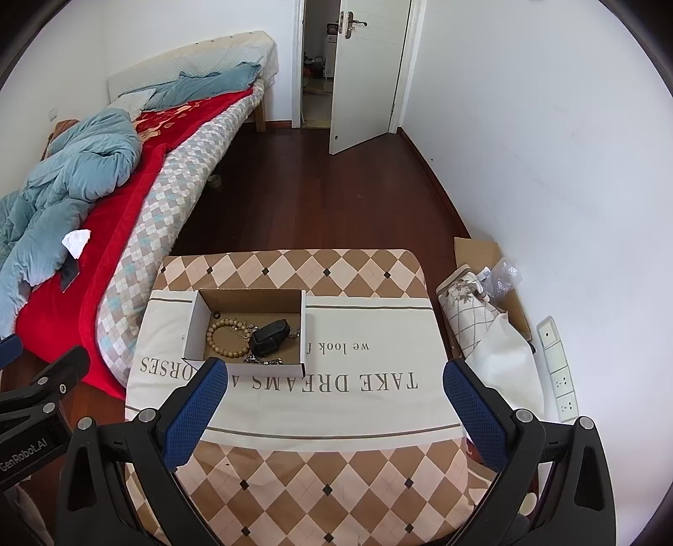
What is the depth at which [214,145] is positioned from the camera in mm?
860

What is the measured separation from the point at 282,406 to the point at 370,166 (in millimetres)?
1632

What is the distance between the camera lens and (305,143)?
1.782 metres

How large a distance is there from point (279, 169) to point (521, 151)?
4.483 feet

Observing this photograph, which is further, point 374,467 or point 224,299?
point 224,299

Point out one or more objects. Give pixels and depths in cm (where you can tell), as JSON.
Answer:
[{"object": "table", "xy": [337, 403], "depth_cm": 36.6}, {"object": "silvery chain", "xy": [258, 360]}, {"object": "small dark ring", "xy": [217, 315]}, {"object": "beaded bracelet", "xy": [227, 338]}, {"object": "cardboard box", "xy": [192, 332], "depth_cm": 34.9}]

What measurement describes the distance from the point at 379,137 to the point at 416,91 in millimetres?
545

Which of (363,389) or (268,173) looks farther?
(268,173)

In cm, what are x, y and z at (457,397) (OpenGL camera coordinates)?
(5.1, -4.7, -9.3)

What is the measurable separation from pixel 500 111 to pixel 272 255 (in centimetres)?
112.1

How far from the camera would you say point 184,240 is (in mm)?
1123

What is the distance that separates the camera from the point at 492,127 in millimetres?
848

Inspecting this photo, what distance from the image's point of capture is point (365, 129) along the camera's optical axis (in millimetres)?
1757

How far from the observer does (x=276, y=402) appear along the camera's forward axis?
36.0cm

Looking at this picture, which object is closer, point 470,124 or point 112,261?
point 112,261

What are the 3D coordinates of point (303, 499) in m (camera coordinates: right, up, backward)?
(-0.045, -0.306, -0.275)

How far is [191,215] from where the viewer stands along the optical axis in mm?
1230

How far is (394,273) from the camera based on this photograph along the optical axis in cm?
51.8
